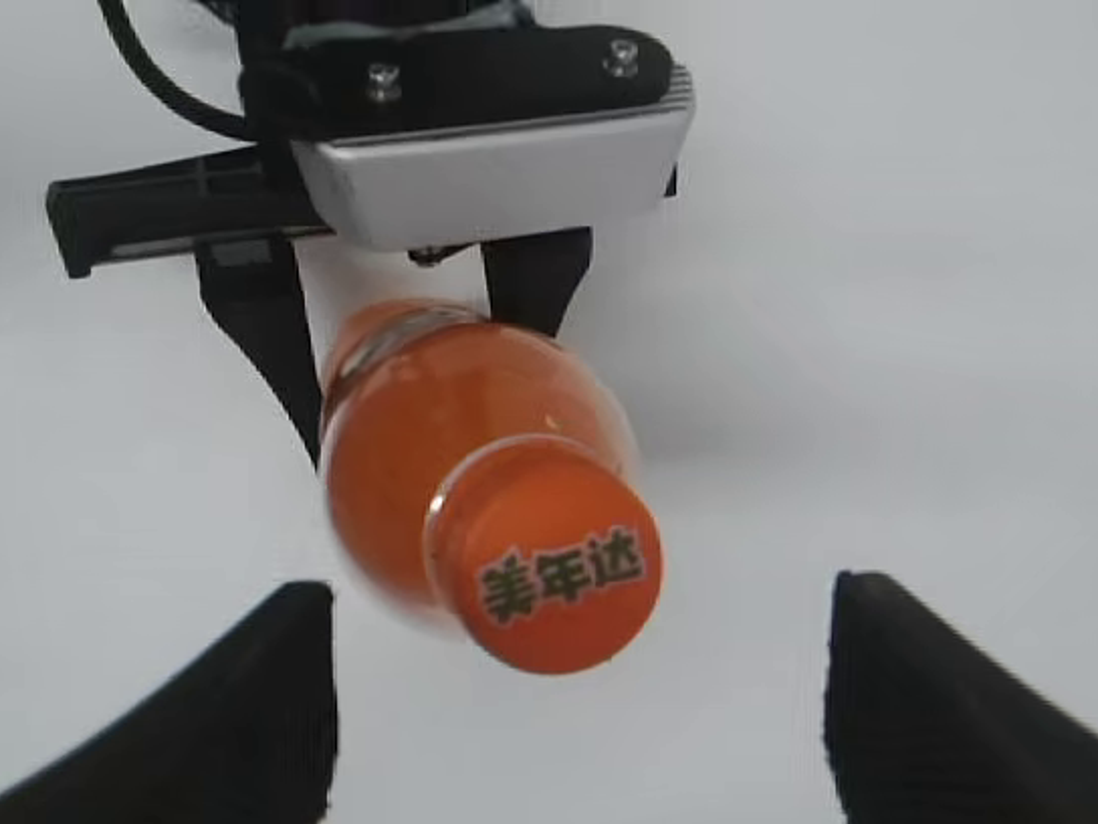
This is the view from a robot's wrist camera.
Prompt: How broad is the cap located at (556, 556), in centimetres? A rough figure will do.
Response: around 3 centimetres

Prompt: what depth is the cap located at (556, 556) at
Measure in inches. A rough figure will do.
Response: around 5 inches

